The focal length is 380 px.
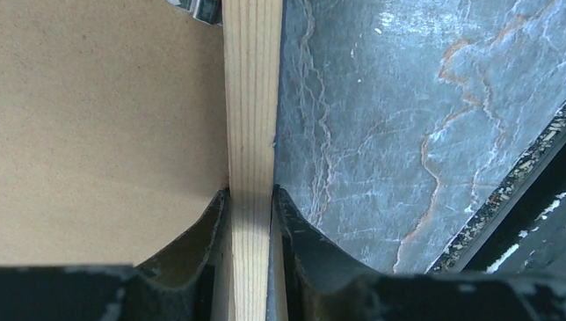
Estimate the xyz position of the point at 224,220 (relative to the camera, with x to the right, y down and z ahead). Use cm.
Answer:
(-1.7, 1.7, 10.7)

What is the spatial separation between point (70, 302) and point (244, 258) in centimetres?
13.0

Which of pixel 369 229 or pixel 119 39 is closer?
pixel 119 39

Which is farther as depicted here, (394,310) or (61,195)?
(61,195)

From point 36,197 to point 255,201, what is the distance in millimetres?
101

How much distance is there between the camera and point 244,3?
0.309 ft

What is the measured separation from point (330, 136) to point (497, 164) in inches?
2.36

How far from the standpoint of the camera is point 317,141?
5.50 inches

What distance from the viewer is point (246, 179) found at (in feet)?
0.43

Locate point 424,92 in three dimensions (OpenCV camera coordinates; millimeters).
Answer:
(45, -22, 124)

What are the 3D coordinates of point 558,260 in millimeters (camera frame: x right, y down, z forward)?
(115, 42, 167)

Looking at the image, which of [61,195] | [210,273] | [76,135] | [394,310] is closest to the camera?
[394,310]

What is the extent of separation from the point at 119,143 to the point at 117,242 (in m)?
0.07

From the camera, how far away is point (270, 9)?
0.10 meters

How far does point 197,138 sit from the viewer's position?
0.434 ft

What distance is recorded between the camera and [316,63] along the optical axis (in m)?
0.12

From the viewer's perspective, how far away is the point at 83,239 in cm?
17.8

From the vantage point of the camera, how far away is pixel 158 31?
4.25 inches

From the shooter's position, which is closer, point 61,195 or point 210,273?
point 210,273

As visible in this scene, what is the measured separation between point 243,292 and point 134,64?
0.366 feet

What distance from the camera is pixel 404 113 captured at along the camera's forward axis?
0.13m

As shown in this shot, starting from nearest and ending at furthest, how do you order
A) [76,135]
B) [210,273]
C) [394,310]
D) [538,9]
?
[394,310]
[210,273]
[538,9]
[76,135]

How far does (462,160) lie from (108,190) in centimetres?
13.8
